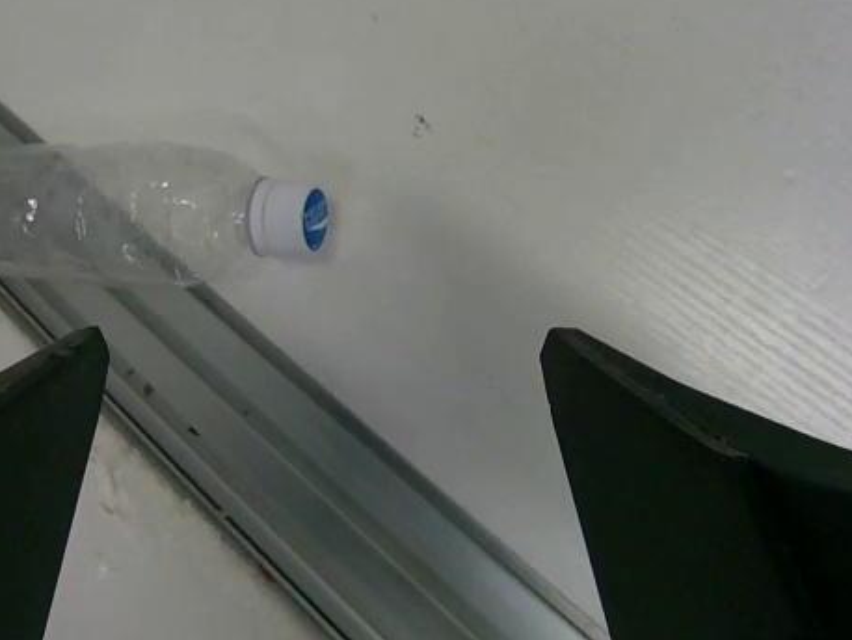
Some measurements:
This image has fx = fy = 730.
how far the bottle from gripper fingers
Approximately 16.9 centimeters.

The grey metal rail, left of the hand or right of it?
Right.

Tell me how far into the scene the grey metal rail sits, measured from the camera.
Approximately 29.0 centimeters.

